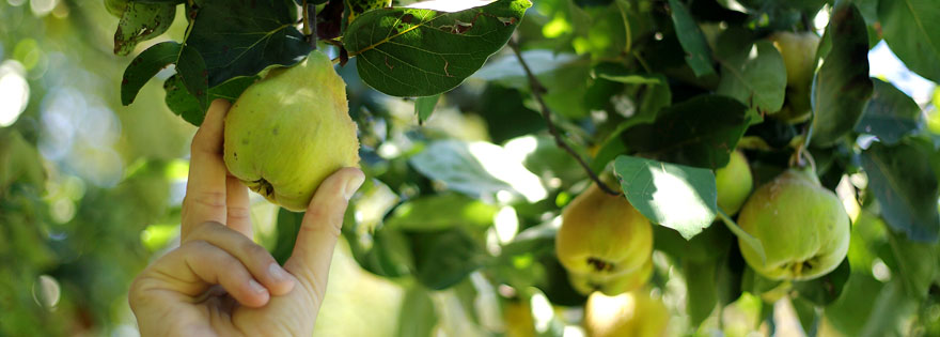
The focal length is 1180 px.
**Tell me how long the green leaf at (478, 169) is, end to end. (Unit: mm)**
96

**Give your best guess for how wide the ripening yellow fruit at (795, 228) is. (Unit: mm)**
63

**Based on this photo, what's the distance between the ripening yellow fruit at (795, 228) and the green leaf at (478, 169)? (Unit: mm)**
247

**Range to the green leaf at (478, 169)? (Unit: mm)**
839

